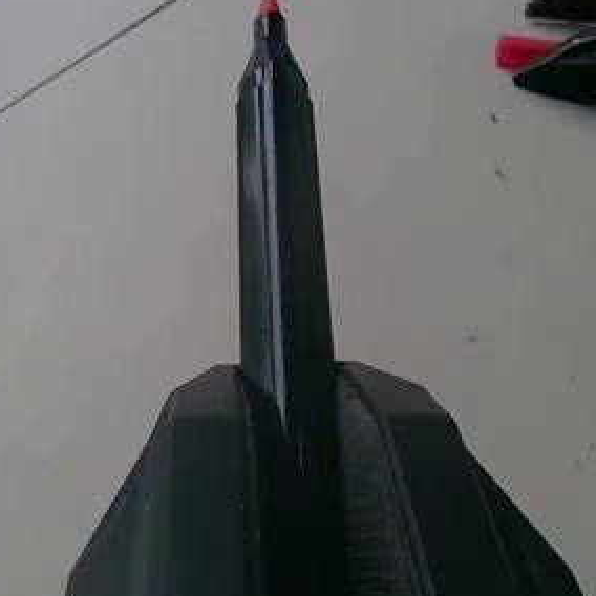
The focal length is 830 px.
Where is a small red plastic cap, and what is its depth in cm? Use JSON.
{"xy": [519, 51], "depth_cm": 30.3}
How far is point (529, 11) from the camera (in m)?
0.324
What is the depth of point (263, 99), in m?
0.117
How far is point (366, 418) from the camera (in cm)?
7.9
